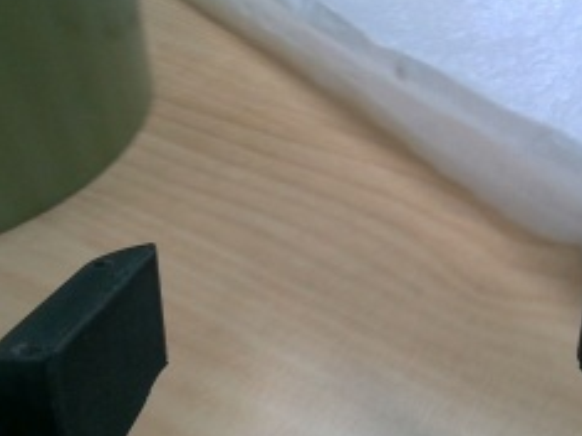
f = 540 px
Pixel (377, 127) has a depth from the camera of 213mm.
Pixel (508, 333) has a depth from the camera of 145mm.
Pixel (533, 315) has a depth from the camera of 148mm.
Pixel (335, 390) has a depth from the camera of 136mm.
